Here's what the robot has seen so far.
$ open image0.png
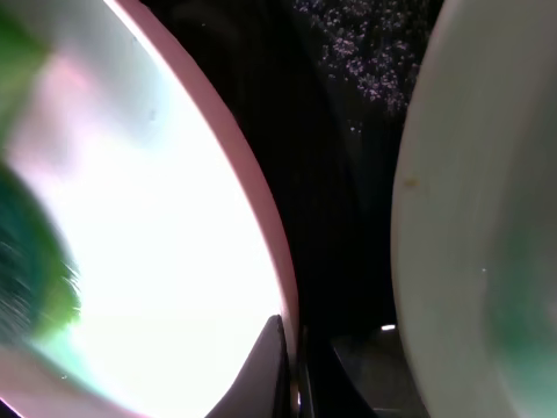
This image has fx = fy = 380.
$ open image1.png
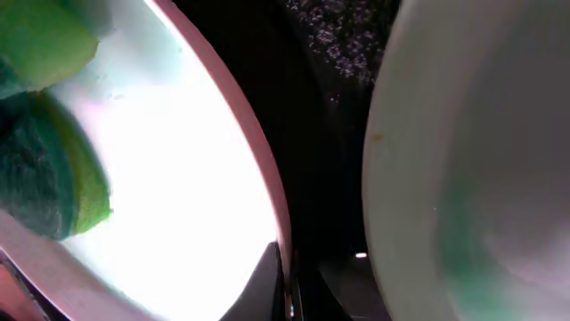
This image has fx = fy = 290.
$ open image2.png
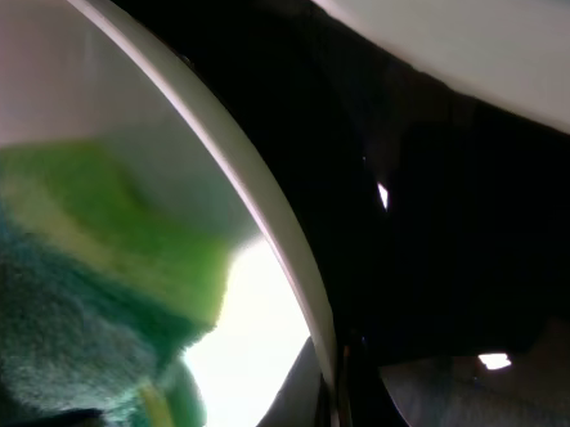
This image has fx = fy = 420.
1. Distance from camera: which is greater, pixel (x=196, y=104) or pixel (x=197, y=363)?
Of pixel (x=196, y=104) and pixel (x=197, y=363), the one sitting further away is pixel (x=197, y=363).
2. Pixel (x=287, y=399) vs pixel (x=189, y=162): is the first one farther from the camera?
no
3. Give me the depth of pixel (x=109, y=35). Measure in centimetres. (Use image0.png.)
The z-distance from the camera to pixel (x=109, y=35) is 8.7 cm.
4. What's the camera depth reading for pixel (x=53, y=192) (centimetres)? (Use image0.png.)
Relative to the camera, pixel (x=53, y=192) sits at a depth of 12.1 cm.
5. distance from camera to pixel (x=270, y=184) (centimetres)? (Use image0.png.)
The z-distance from the camera to pixel (x=270, y=184) is 9.1 cm.
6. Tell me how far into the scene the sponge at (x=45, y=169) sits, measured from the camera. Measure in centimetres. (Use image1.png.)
The z-distance from the camera to the sponge at (x=45, y=169) is 12.0 cm.
